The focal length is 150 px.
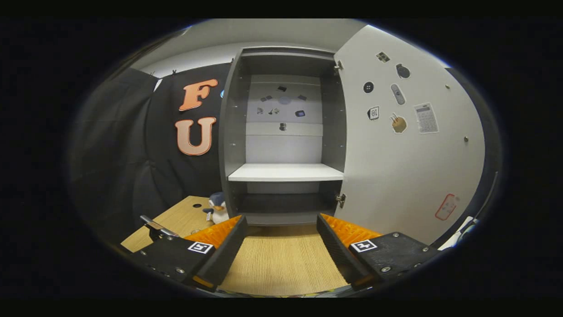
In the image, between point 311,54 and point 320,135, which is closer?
point 311,54

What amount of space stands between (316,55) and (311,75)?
0.226 meters

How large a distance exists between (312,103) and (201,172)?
945 mm

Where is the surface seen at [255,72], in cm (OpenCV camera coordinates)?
(-14.9, -55.8, 68.2)

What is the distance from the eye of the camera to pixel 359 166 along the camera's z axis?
0.371 meters

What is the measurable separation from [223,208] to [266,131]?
1.605 ft

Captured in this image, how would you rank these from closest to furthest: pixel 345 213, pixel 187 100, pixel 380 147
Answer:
pixel 380 147 → pixel 345 213 → pixel 187 100

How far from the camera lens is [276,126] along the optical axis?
76.7 centimetres

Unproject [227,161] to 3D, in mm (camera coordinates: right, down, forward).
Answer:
(-179, 10, 455)

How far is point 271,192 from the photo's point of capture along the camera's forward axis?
0.831m

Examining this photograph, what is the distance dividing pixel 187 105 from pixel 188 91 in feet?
0.489

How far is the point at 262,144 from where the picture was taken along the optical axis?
2.537 ft

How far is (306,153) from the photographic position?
31.13 inches

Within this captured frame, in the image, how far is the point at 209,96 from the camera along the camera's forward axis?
911mm

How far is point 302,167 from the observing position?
67.7 cm

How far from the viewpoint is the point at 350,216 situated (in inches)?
15.79

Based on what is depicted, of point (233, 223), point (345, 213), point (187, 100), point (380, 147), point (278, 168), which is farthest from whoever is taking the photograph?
point (187, 100)

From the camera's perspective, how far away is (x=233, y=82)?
0.420 meters

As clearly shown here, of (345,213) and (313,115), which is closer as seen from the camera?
(345,213)

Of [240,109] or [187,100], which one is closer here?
[240,109]

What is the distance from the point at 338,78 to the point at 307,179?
482 millimetres

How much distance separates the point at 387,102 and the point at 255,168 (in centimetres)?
55.0

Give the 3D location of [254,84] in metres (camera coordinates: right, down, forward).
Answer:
(-0.154, -0.487, 0.731)
